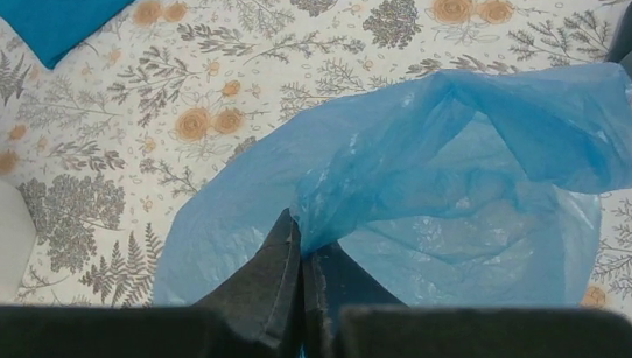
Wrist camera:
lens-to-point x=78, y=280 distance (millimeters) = 490
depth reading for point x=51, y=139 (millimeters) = 564
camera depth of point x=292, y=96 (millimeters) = 502
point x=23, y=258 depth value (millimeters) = 510
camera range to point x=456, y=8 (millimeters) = 489
